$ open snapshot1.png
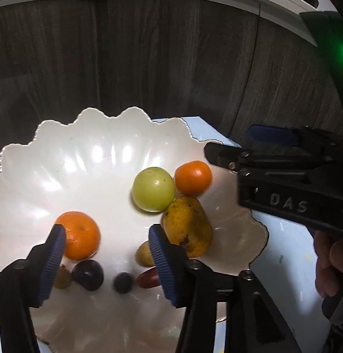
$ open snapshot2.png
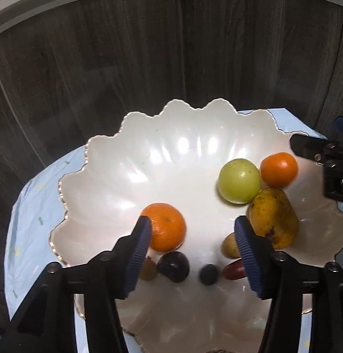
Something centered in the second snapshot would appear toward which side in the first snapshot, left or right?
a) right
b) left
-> b)
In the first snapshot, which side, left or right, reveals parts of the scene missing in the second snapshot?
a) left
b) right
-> b)
